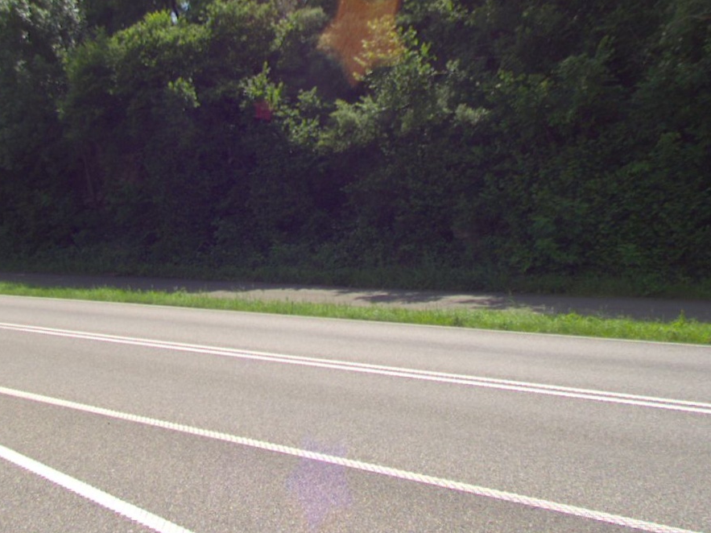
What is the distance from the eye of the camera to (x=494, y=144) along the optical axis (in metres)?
21.4

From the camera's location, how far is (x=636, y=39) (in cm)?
2023

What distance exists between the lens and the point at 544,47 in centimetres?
2183

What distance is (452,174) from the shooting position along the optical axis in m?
21.5

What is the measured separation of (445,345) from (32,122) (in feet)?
79.4

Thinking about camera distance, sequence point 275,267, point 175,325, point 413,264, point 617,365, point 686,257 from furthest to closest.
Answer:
point 275,267, point 413,264, point 686,257, point 175,325, point 617,365

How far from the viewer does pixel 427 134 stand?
73.8 feet

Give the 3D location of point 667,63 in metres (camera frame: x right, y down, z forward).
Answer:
(7.01, -4.53, 19.23)

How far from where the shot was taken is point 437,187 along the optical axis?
72.4 feet

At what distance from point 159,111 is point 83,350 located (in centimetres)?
1700

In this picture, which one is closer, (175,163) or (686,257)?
(686,257)

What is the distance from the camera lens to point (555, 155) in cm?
2064

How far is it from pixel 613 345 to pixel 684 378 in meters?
2.39

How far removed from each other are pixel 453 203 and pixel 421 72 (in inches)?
139

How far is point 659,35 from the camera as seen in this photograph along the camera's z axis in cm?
1960

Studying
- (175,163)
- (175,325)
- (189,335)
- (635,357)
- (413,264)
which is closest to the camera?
(635,357)

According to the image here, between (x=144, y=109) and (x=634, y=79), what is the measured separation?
14.8 m

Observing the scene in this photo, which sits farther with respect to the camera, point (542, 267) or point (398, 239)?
point (398, 239)

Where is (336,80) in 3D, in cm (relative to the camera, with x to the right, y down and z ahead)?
(-69, -615, 2721)

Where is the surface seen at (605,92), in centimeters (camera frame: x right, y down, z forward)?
(586, -403, 1992)

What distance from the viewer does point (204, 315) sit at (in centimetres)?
1474

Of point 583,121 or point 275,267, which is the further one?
point 275,267

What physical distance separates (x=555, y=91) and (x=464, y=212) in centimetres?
374
